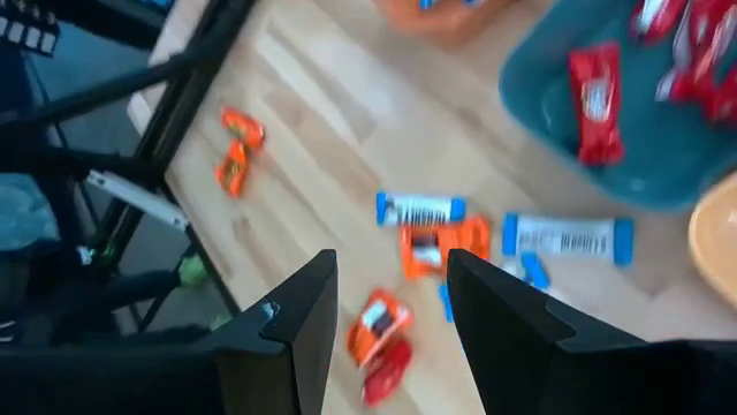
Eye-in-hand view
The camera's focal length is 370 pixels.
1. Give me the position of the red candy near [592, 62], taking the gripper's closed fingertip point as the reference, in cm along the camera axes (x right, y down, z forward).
(16.3, -12.9, 17.5)
